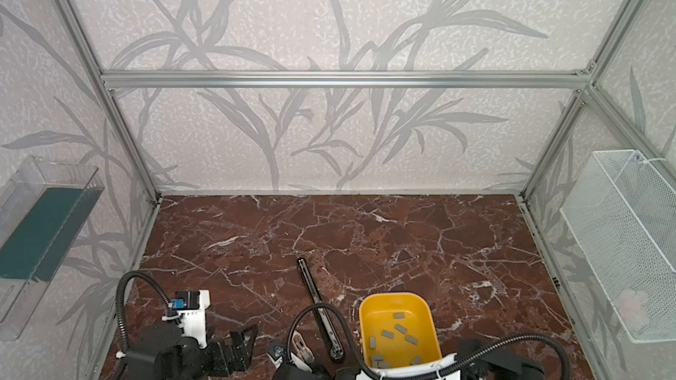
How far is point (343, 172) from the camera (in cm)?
123.2
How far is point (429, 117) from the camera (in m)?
1.083
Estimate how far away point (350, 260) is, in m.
1.082
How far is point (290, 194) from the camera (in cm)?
124.3
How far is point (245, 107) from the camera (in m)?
1.045
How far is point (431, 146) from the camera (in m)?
1.158
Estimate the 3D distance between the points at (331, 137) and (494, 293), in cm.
61.0
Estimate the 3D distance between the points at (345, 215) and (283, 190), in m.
0.233
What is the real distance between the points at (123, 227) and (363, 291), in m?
0.700
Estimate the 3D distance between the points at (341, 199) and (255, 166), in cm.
28.4
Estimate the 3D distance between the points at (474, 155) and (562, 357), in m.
0.820
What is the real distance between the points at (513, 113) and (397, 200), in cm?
39.9
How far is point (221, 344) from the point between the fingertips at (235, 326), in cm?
10.7
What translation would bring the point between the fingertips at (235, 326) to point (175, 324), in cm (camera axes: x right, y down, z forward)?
-4.6, -4.6, -17.0
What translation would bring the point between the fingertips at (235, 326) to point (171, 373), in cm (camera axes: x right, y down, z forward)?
-4.6, 1.6, -18.6
